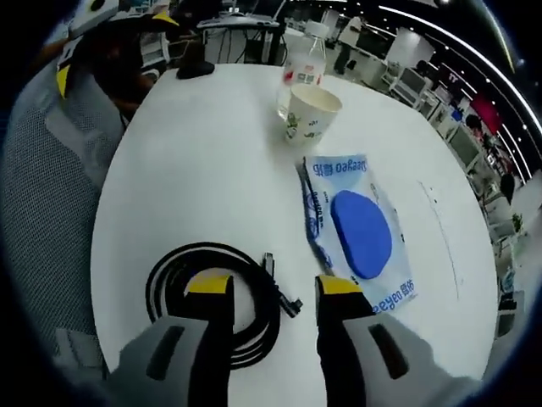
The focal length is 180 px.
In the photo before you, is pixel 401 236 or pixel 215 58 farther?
pixel 215 58

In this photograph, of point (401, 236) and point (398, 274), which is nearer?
point (398, 274)

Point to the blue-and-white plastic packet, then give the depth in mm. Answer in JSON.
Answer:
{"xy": [360, 230], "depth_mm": 190}

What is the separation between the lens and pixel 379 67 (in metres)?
2.505

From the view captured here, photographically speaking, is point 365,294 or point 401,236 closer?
point 365,294

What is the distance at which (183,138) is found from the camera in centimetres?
22.6

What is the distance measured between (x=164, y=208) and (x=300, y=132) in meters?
0.191

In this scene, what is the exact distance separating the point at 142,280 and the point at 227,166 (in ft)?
0.538

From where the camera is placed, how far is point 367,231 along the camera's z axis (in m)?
0.191

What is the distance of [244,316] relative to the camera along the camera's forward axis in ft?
0.440

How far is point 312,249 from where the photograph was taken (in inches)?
7.11

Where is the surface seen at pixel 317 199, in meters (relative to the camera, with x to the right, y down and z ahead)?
(0.049, -0.001, 0.200)

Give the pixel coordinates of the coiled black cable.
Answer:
(268, 319)

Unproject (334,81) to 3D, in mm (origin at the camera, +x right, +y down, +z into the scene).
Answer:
(198, -392, 476)

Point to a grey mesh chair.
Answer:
(51, 170)

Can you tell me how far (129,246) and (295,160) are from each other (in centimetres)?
23.2

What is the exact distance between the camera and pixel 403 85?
5.811 ft

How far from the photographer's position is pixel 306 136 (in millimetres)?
228

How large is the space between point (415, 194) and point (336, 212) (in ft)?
0.716

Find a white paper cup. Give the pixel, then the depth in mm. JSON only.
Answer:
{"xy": [311, 112], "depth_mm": 191}

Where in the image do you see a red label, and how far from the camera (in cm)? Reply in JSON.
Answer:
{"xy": [302, 66], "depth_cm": 20.0}

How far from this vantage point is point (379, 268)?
0.170 m
